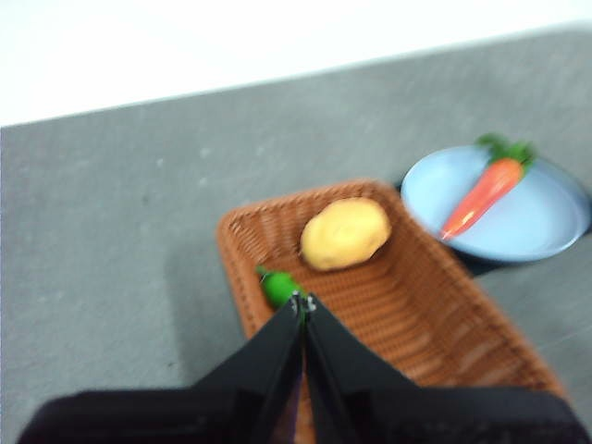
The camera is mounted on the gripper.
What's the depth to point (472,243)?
47.6 cm or so.

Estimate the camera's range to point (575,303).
Close to 41.7 cm.

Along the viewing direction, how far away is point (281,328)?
Its depth is about 10.4 cm.

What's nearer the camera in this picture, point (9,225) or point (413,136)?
Point (9,225), by the look of it.

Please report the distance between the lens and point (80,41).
Close to 63.6 cm.

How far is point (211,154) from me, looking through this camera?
I'd say 61.7 cm.

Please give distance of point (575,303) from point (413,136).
Straight line: 33.1 cm.

